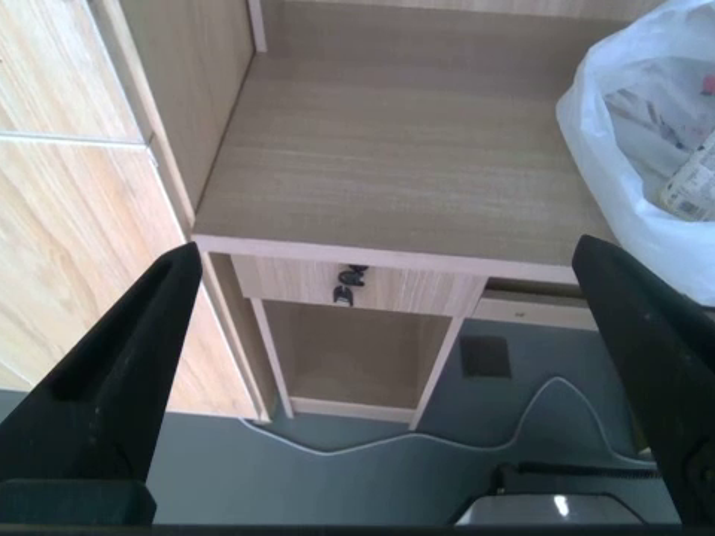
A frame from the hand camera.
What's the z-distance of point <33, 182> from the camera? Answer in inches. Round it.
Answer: 18 in
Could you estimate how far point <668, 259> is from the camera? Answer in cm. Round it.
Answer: 44 cm
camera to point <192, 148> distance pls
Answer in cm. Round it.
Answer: 49 cm
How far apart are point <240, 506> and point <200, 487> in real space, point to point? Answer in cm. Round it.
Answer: 10 cm
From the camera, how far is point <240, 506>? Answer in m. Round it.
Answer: 0.99 m
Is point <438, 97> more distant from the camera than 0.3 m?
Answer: Yes
